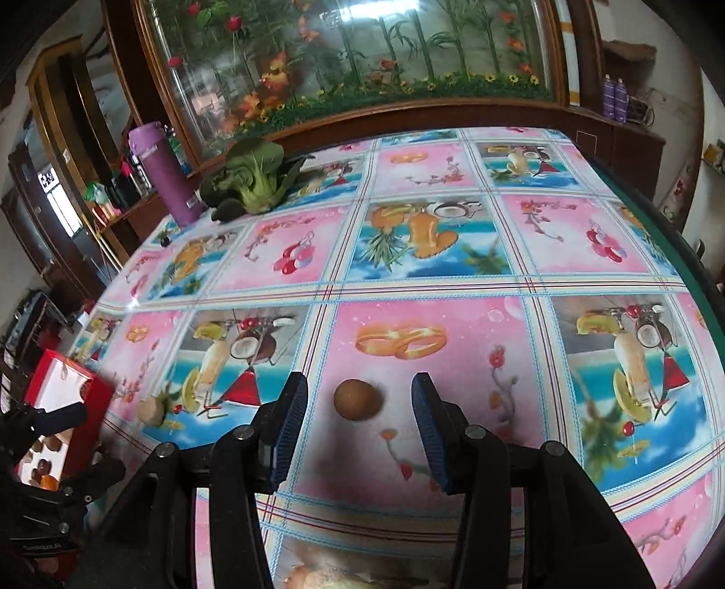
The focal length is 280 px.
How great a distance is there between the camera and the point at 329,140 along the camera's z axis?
40.18 inches

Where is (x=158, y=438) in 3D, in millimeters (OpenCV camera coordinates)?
(-148, 97, 149)

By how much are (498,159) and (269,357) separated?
14.02 inches

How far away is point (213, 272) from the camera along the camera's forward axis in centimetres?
27.6

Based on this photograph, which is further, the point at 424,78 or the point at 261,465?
the point at 424,78

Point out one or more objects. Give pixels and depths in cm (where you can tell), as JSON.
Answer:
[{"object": "box", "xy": [68, 385]}, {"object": "brown round fruit", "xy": [358, 400], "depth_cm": 12.5}]

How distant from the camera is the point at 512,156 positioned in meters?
0.297

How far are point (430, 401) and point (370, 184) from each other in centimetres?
29.7

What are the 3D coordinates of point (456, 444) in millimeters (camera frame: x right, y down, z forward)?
(29, 41, 72)

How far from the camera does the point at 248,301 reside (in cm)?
22.4

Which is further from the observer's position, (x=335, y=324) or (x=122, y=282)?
(x=122, y=282)

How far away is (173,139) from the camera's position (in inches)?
39.23

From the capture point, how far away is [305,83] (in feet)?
2.975

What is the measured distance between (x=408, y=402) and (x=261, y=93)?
133.3cm

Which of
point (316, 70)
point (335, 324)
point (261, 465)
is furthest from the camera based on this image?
point (316, 70)

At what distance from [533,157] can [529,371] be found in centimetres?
32.1

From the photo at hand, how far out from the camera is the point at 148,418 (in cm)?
14.9

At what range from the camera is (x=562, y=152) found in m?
0.280
